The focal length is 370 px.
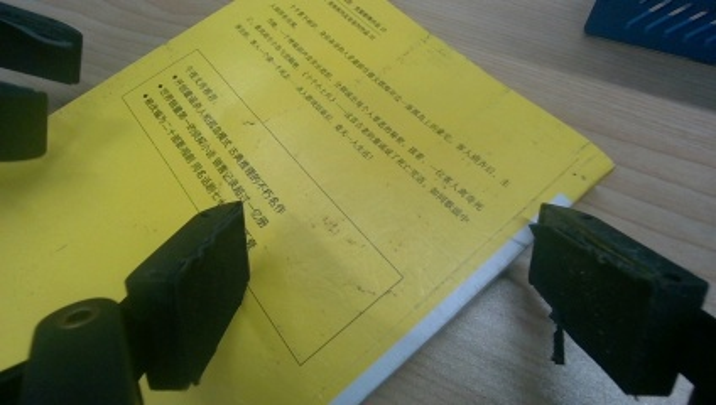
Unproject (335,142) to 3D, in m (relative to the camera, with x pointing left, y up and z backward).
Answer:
(0.006, 0.017, -0.107)

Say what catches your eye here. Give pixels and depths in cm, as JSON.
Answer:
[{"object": "blue rack", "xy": [659, 21], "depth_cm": 13.6}]

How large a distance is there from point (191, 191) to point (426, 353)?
3.14 inches

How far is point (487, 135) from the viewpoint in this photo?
4.63 inches

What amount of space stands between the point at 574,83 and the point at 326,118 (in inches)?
3.97

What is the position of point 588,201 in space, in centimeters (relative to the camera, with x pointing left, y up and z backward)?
(-7.4, 0.0, -11.7)

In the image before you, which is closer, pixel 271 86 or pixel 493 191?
pixel 493 191

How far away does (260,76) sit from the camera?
12.4 centimetres

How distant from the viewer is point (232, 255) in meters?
0.08

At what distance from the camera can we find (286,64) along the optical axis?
128mm

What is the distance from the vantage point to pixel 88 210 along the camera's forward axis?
0.10 m

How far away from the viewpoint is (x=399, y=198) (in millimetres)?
97

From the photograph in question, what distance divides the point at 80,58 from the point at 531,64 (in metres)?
0.19

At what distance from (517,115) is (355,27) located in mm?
68

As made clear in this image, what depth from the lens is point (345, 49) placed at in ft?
0.45

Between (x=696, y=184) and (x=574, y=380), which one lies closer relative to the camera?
(x=574, y=380)

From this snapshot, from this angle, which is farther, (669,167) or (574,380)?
(669,167)

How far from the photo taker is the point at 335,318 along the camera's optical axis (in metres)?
0.09
